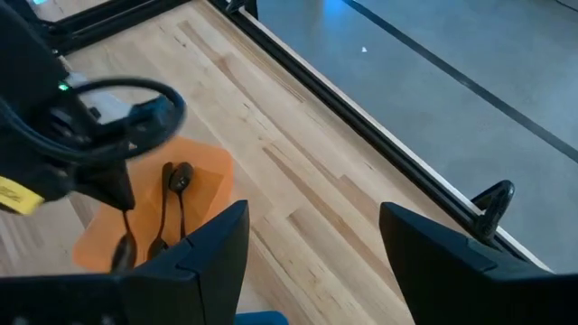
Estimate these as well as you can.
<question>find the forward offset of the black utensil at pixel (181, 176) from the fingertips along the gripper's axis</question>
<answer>298 millimeters</answer>
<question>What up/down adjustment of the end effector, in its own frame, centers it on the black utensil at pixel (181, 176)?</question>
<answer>down: 114 millimeters</answer>
